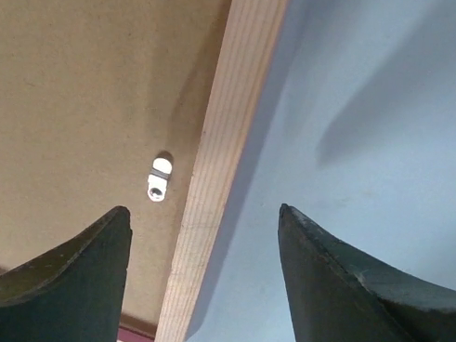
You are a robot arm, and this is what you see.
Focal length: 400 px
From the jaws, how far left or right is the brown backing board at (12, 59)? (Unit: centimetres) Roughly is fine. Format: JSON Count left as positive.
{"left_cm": 7}
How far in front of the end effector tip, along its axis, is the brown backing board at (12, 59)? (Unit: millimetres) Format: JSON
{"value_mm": 48}
